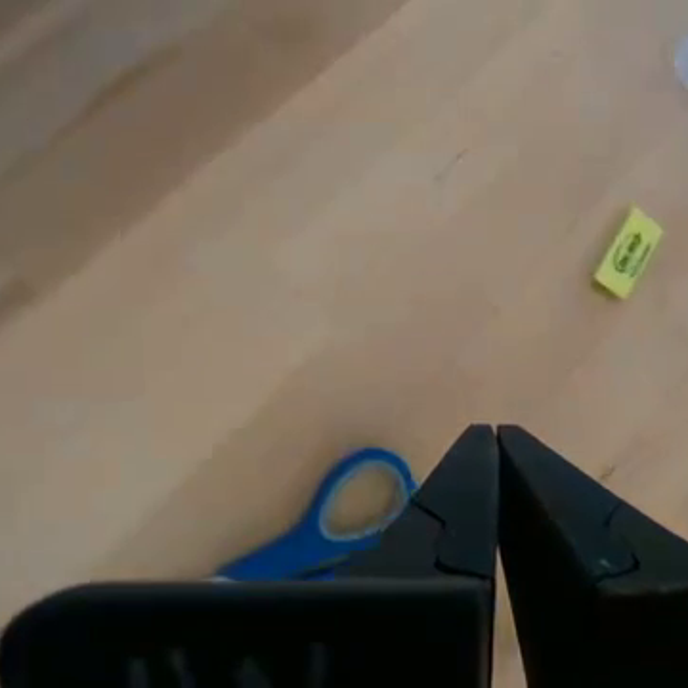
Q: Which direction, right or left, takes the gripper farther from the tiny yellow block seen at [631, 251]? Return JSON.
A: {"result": "left"}
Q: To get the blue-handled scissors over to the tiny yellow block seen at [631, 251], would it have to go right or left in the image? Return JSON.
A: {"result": "right"}
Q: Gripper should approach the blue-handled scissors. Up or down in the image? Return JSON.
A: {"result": "down"}
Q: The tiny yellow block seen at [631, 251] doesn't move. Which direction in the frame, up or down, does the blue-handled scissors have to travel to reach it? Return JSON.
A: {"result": "up"}
